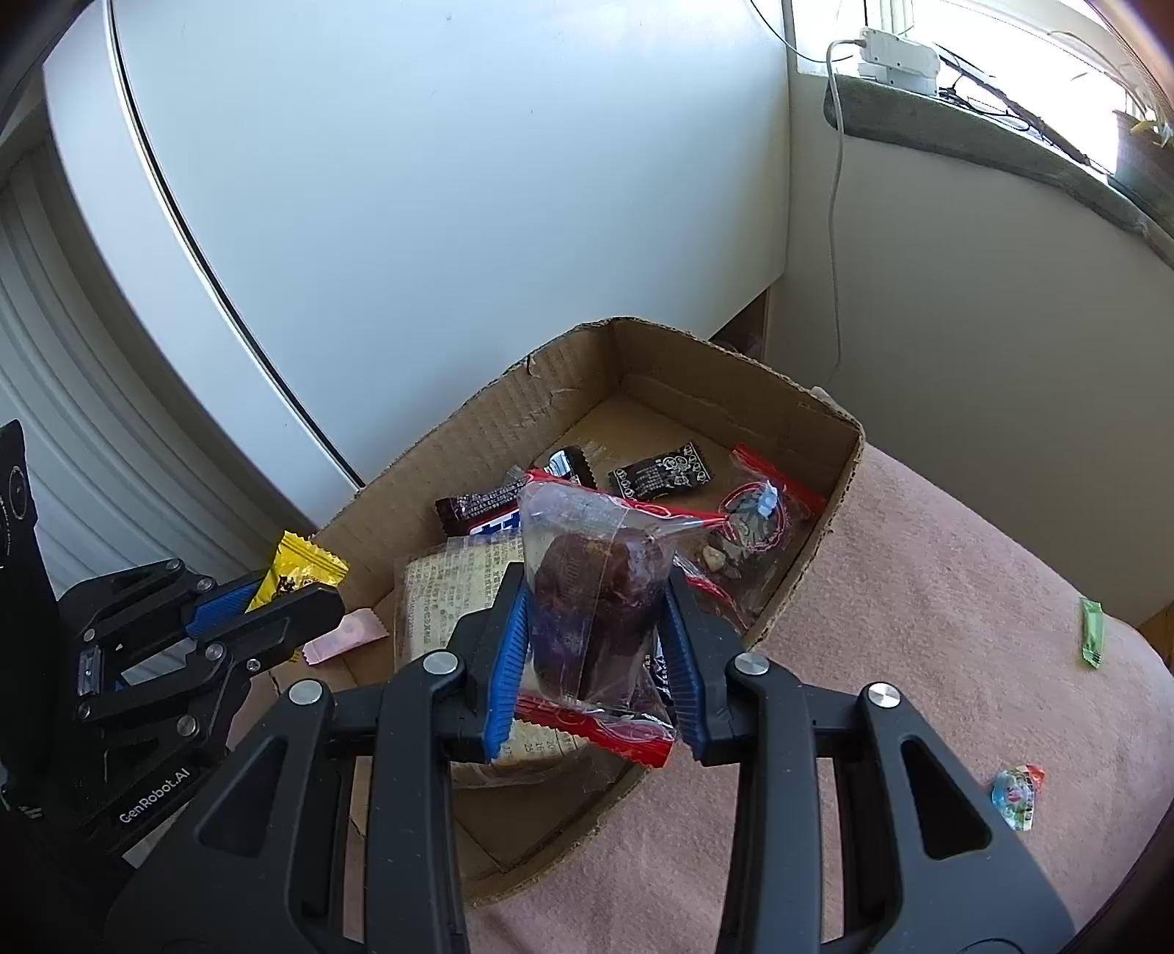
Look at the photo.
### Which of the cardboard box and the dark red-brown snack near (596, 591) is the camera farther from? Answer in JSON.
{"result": "cardboard box"}

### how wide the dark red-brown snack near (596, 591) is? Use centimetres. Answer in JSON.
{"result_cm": 2.9}

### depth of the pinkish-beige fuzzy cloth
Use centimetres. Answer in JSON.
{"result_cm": 17.8}

